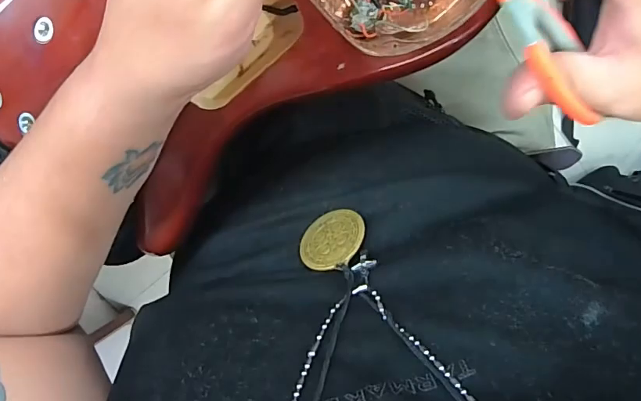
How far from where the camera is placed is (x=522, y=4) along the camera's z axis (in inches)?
6.38

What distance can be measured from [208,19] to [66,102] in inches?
3.48

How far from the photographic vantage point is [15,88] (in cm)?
25.8

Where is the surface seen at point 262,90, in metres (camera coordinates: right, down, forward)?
(-0.032, -0.061, 0.262)

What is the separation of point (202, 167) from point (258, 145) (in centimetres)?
10.4

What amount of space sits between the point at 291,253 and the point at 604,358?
0.193 metres

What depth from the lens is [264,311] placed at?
259 mm

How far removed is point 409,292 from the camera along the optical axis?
0.249 metres

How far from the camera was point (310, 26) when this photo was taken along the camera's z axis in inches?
9.79

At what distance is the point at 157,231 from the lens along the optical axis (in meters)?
0.302

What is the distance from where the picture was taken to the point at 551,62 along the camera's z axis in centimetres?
16.9

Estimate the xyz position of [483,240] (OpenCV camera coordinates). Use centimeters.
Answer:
(8.7, 2.4, 25.0)

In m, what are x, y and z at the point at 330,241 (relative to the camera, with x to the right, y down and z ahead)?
(0.006, 0.025, 0.296)

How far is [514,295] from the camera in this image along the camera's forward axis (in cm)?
22.4

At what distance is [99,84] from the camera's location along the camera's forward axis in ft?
0.610
